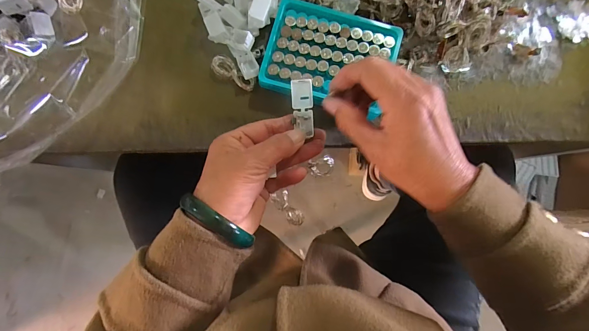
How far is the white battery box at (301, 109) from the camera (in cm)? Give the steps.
Opposite edges: (303, 78), (307, 139)
Real span: about 5.6 cm
Apparent span = sqrt((307 - 303)^2 + (139 - 78)^2) = 61 px
Focal length: about 310 px
Depth = focal length * real span / apparent span = 310 * 5.6 / 61 = 28.5 cm
